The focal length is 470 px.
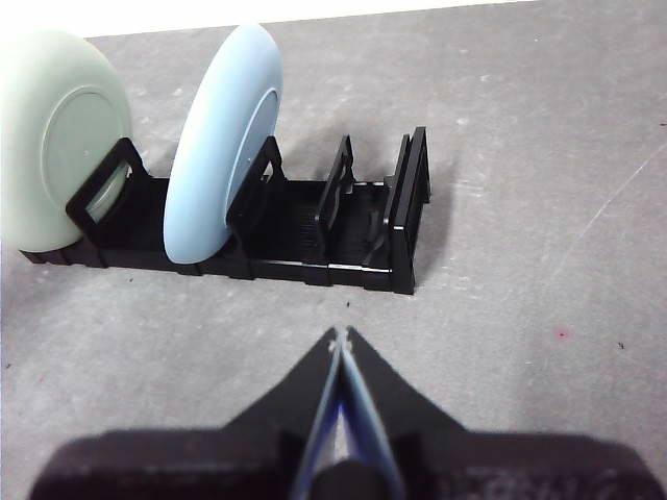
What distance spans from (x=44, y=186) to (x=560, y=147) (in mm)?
464

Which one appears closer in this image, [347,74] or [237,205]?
[237,205]

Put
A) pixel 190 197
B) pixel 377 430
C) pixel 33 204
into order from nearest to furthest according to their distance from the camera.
1. pixel 377 430
2. pixel 190 197
3. pixel 33 204

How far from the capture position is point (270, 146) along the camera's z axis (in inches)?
16.91

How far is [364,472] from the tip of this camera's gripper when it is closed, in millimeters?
34

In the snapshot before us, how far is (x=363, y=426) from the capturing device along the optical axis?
93 mm

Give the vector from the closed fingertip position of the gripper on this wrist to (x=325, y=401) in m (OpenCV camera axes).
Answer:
(-0.004, 0.001, -0.030)

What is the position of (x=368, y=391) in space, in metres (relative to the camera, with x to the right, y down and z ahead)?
(0.005, 0.028, 0.092)

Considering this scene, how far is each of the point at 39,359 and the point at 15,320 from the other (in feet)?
0.217

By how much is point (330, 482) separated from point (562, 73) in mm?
556

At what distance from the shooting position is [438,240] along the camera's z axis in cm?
41.2

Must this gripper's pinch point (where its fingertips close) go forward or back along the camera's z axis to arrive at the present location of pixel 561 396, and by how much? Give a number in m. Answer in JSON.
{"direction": "forward", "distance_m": 0.183}

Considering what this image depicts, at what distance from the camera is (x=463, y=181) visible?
0.453 m

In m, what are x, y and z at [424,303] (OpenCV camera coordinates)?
(0.066, 0.044, 0.373)

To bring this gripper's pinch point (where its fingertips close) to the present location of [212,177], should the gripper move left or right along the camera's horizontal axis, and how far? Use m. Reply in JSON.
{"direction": "left", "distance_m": 0.087}

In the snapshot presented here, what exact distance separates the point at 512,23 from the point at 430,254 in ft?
1.321

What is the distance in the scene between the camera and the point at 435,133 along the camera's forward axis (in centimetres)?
50.8

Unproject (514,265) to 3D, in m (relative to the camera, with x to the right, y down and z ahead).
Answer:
(0.139, 0.013, 0.379)

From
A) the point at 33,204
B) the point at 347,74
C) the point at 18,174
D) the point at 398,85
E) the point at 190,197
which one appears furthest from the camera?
the point at 347,74

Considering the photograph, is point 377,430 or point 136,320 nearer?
point 377,430

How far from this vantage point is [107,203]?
47.7 centimetres

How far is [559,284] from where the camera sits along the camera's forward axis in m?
0.359

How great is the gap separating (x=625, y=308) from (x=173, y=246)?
329 mm

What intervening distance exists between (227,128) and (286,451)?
0.888ft

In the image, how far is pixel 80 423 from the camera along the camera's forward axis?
36.3cm

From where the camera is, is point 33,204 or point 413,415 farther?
point 33,204

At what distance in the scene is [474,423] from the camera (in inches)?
12.08
